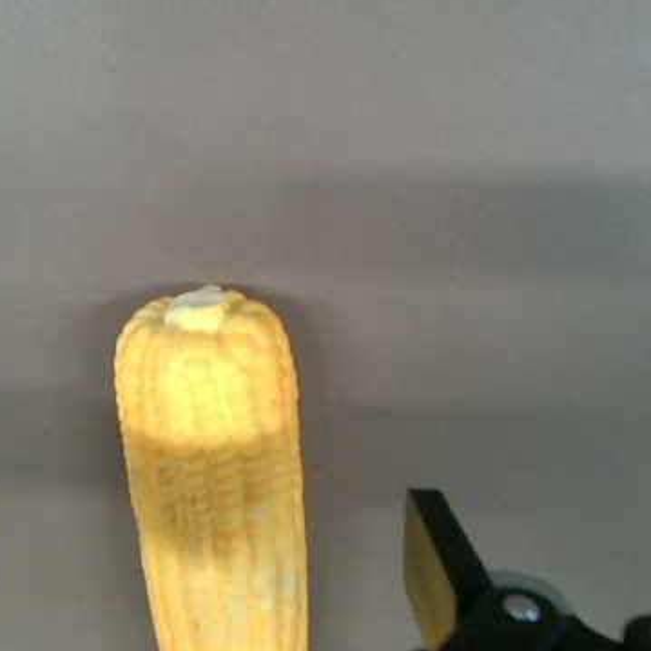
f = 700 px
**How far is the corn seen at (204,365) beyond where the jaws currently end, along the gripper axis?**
17 millimeters

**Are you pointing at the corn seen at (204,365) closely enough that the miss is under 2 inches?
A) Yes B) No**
A)

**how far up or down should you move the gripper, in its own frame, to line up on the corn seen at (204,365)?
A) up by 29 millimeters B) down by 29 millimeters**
A)

